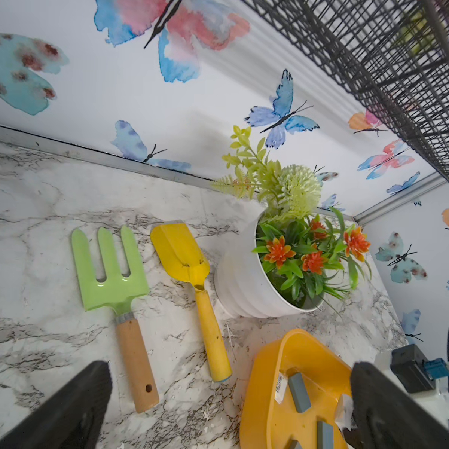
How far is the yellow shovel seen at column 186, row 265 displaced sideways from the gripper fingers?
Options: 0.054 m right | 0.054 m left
0.054 m left
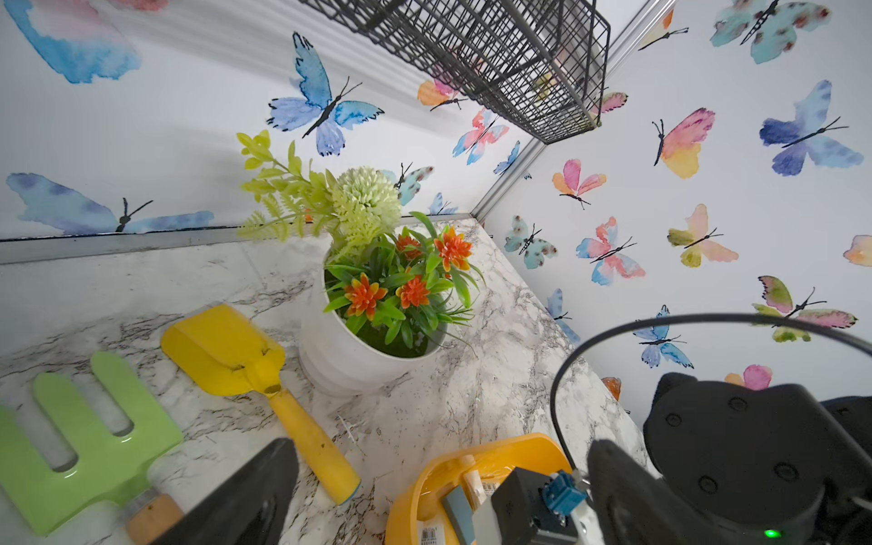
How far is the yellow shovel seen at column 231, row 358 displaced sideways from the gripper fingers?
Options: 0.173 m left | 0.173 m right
0.173 m left
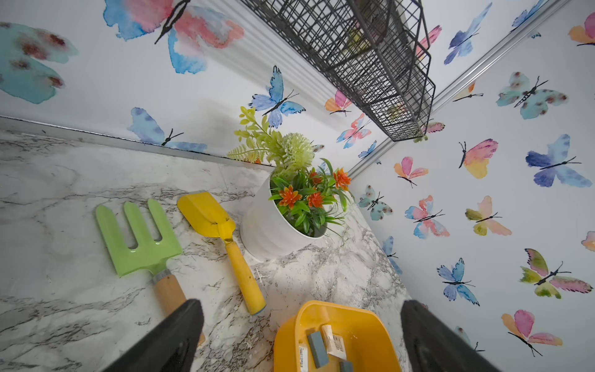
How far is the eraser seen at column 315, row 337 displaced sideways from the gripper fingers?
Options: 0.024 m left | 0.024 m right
0.024 m right
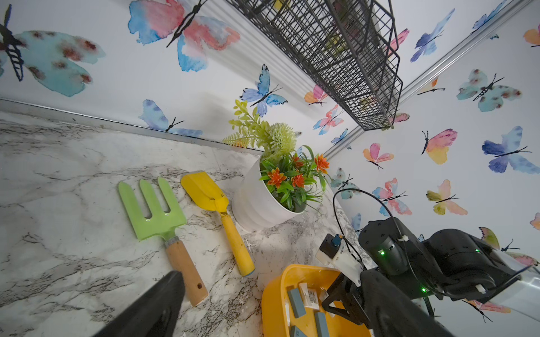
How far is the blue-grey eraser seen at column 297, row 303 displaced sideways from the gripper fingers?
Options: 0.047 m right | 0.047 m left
0.047 m right
